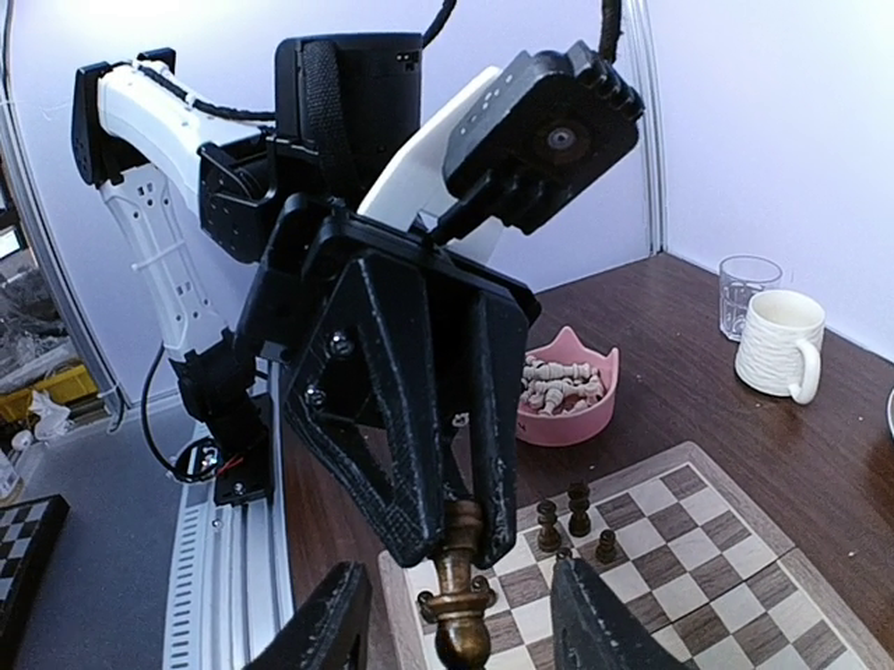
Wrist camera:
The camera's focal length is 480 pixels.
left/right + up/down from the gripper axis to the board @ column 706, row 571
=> 17.3 centimeters right / 17.3 centimeters down
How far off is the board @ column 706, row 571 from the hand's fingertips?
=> 27.1 centimeters
